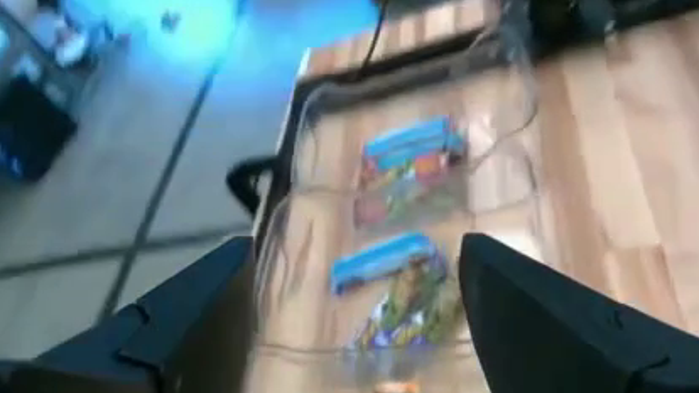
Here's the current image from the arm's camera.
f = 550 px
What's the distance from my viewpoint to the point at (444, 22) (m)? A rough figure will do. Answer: around 0.80 m
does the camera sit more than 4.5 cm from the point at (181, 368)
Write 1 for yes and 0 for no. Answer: 1
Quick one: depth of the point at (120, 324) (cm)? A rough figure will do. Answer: around 7 cm
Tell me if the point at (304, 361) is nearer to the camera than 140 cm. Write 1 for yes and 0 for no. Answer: 1
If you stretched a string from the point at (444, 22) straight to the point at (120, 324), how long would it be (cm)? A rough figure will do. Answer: around 80 cm
